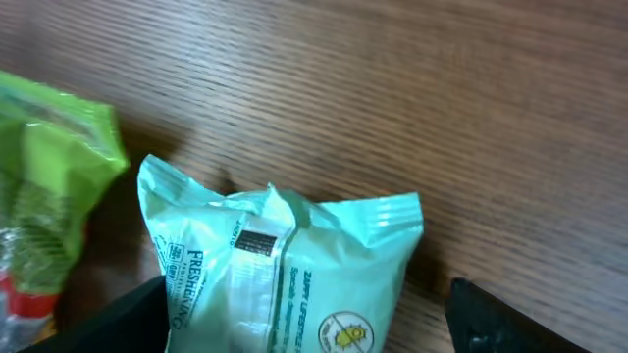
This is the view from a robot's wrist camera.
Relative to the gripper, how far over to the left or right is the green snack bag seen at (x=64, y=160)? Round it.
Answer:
Estimate: 3 inches to the left.
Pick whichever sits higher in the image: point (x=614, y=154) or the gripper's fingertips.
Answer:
Point (x=614, y=154) is higher in the image.
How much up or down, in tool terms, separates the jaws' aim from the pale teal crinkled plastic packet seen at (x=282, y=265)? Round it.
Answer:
About 1 inch up.
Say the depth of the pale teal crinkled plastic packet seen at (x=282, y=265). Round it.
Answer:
Roughly 3 inches from the viewpoint.
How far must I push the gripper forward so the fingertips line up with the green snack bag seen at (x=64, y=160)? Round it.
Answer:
1 inch ahead.
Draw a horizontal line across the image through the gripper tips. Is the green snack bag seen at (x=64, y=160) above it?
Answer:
Yes.
